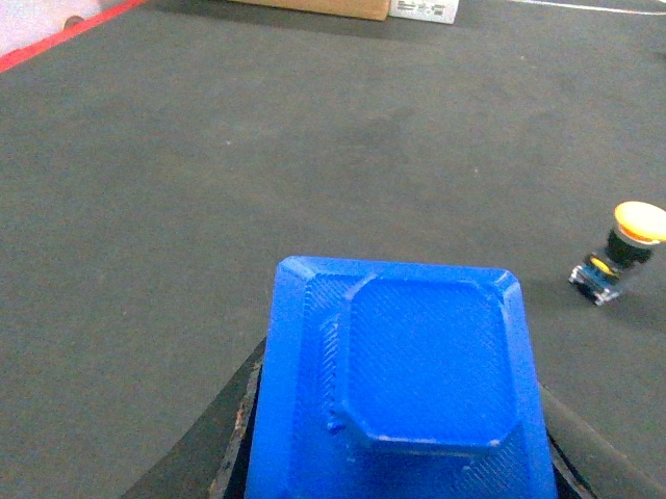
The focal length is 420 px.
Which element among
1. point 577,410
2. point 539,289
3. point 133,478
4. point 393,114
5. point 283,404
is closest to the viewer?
point 283,404

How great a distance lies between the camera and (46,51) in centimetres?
66.2

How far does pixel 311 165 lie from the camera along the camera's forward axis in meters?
0.473

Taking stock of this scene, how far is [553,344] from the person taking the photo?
1.028ft

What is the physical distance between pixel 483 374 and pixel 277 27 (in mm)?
903

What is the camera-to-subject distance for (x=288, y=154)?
0.487 metres

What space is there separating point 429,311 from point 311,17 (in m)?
0.963

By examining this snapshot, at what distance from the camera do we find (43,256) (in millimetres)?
349

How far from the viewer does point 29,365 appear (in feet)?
0.913

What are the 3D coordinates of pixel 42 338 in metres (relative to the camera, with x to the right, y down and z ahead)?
(-0.210, 0.055, 0.293)

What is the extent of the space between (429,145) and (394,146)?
4.5cm

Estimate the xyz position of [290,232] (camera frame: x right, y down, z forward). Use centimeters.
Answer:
(-4.8, -2.5, 38.9)

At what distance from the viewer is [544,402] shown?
0.069 metres

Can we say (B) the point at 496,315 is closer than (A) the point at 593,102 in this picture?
Yes

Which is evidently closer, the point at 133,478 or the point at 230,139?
the point at 133,478

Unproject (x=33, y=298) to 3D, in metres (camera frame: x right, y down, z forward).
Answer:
(-0.234, 0.030, 0.317)

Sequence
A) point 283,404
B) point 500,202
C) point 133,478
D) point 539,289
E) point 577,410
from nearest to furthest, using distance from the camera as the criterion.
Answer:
point 283,404 < point 133,478 < point 577,410 < point 539,289 < point 500,202

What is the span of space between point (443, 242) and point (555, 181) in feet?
0.628

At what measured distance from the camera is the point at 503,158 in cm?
51.3

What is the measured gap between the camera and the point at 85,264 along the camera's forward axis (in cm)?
34.5

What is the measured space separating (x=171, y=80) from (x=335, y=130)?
27.3cm

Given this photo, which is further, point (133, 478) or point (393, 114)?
point (393, 114)

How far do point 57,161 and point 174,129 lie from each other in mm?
130
